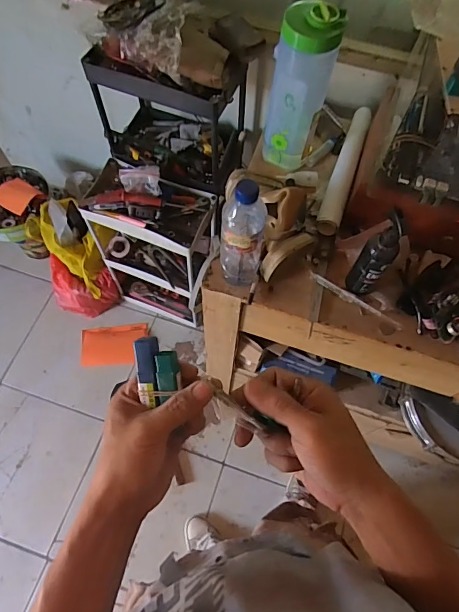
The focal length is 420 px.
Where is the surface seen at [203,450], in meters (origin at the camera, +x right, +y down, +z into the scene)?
(-0.085, 0.460, 1.332)

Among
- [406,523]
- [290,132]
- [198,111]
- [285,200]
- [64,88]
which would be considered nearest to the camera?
[406,523]

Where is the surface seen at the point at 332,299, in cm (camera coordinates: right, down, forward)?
(18.1, -1.2, 73.3)

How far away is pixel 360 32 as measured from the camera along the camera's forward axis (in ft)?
3.38

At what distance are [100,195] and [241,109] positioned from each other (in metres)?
0.41

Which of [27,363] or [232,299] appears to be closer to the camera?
[232,299]

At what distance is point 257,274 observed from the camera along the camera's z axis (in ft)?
2.42

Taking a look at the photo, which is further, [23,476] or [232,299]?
[23,476]

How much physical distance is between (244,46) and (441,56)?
1.476 ft

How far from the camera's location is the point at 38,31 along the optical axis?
41.49 inches

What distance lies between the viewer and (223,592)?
34.9 cm

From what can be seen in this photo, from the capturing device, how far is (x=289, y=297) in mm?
734

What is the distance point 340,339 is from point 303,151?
0.37m

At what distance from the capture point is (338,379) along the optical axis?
1.14 metres

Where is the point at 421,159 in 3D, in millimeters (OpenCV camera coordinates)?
(304, -232, 661)

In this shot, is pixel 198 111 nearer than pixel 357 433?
No

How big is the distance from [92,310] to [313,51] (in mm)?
1084

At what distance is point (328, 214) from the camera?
0.74 meters

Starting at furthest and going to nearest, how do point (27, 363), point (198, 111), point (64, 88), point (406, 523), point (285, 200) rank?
point (27, 363) > point (64, 88) > point (198, 111) > point (285, 200) > point (406, 523)

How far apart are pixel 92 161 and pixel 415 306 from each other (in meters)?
1.20

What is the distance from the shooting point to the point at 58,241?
1.26 metres

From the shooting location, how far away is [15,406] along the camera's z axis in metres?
1.35

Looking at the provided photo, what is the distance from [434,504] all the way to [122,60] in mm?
1497
